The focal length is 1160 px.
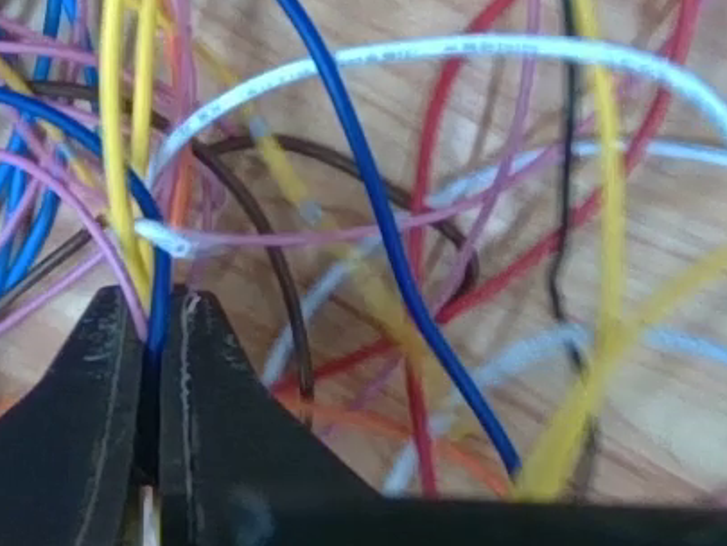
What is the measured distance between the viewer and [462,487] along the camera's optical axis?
16.4 centimetres

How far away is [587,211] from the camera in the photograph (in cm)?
15.5

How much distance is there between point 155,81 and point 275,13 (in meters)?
0.018

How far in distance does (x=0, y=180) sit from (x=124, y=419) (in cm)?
6.4

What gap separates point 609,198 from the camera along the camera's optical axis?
15.1 centimetres

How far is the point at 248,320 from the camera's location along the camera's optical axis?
157 millimetres

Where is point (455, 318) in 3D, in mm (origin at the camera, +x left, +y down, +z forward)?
(-11, 6, 159)

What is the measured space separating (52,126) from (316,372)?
1.91 inches

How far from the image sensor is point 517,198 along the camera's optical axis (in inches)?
6.11

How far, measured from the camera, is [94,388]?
0.105 meters

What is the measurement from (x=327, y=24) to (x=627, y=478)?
0.240 ft

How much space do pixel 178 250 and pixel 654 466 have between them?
7.2cm

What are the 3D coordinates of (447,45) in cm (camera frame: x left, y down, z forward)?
(-0.9, -2.7, 13.9)

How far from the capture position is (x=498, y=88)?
0.151 m

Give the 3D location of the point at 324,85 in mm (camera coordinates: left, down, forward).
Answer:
(5, -24, 149)

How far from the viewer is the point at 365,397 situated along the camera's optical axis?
6.33 inches

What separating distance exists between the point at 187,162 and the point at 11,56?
28mm

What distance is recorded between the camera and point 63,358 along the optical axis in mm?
115
